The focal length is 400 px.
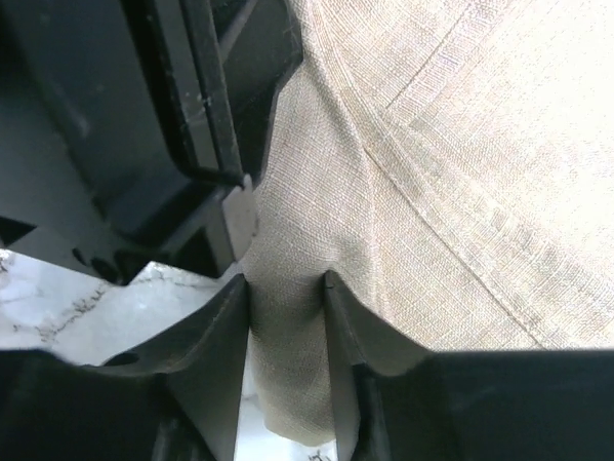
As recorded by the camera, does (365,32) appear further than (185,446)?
Yes

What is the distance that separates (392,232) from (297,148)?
45 mm

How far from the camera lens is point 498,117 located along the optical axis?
13.8 centimetres

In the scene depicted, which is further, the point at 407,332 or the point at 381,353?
the point at 407,332

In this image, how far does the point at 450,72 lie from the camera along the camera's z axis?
0.132 metres

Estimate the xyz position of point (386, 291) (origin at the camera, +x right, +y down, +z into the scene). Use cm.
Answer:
(2.9, 2.2, 14.9)

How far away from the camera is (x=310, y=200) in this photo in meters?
0.131

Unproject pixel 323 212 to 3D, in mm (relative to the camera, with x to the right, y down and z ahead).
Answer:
(5, -6, 132)

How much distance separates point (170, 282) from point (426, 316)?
0.095 m

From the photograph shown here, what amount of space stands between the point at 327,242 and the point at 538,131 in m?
0.084

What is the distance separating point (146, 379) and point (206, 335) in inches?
1.66

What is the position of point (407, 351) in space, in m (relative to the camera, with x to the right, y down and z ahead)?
(0.020, 0.024, 0.080)

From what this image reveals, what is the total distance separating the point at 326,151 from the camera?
13.0 centimetres

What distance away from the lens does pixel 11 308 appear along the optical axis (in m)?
0.133

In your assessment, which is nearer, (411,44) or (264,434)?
(411,44)

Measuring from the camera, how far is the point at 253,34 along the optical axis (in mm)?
93

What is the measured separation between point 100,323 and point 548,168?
6.63 inches

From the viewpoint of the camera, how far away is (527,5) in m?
0.130

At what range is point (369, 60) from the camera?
0.414ft

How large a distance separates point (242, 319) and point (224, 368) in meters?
0.022

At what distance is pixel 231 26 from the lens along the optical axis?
7.9 centimetres

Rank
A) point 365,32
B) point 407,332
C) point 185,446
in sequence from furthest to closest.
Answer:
point 407,332 → point 365,32 → point 185,446

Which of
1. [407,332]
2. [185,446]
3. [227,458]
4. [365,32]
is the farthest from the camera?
[407,332]
